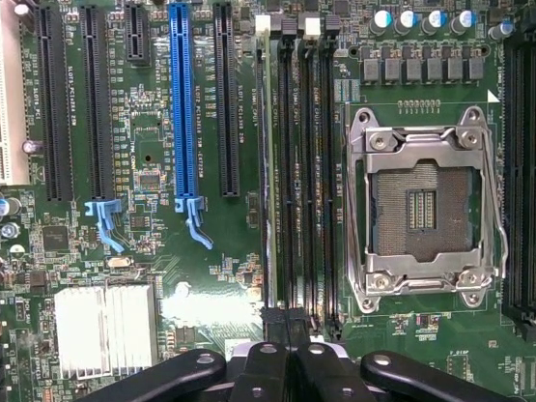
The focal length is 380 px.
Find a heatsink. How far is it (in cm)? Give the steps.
Location: (106, 328)
Edges: (57, 335), (155, 328)
Apparent span = sqrt((155 - 57)^2 + (335 - 328)^2) = 98 px
Physical span: about 4.5 cm
Depth = focal length * physical span / apparent span = 380 * 4.5 / 98 = 17.4 cm
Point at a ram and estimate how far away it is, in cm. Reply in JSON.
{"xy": [268, 158], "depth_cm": 18.7}
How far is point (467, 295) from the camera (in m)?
0.197
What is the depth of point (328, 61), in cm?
18.4
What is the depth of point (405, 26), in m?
0.181
